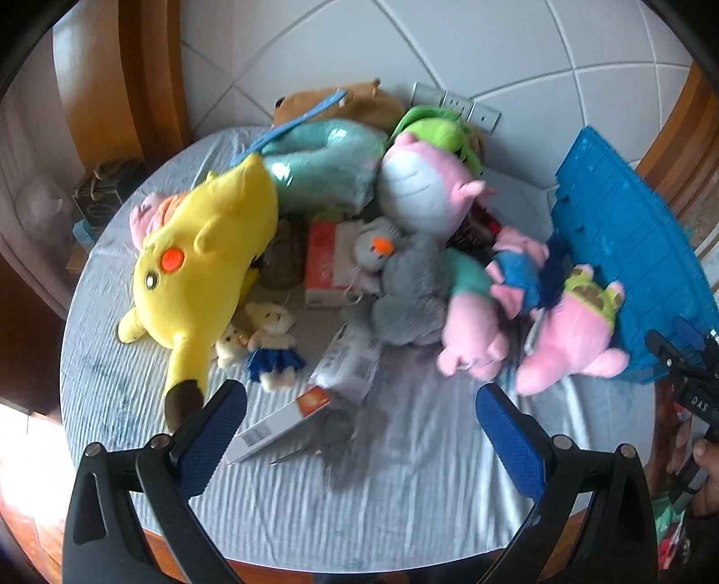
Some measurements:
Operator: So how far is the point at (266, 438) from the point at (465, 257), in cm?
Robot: 35.4
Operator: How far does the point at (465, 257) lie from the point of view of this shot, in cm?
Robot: 37.9
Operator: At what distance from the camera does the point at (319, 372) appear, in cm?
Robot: 33.1
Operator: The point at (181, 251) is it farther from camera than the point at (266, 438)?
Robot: nope
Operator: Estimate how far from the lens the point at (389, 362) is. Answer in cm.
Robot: 36.2
